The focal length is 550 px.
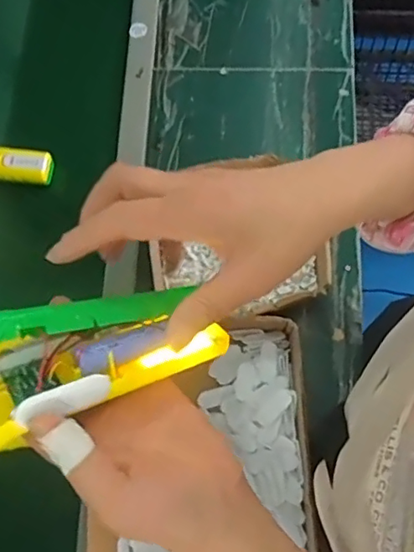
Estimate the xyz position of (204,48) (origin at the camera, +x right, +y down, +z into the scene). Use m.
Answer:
(-0.001, -0.344, 0.846)

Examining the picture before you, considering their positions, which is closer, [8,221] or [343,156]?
[343,156]

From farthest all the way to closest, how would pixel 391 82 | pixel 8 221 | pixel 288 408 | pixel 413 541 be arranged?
pixel 391 82, pixel 8 221, pixel 288 408, pixel 413 541

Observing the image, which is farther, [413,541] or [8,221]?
[8,221]

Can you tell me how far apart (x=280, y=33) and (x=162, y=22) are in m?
0.184

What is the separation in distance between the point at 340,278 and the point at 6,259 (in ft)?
2.020

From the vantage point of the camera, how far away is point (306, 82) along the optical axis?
0.810 meters

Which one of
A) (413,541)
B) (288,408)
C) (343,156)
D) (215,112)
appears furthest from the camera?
(215,112)

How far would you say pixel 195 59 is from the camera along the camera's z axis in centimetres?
84.4

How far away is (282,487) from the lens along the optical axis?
1.978ft

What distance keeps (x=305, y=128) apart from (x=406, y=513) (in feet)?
1.999

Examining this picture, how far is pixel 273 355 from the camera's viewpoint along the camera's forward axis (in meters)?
0.659

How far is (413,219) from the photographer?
0.348m

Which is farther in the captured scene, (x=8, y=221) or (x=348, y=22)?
(x=8, y=221)

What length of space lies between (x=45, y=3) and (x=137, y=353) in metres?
1.106

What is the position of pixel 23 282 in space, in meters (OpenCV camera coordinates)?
(-0.327, 0.013, 1.016)

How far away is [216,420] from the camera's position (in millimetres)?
648

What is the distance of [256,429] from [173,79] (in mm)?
521

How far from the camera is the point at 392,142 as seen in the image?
0.344 metres

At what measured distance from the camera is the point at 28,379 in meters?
0.297

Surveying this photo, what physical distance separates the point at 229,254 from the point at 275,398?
15.33 inches

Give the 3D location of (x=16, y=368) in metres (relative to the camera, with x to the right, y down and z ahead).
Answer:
(-0.102, 0.050, 0.304)

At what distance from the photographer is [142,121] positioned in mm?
830
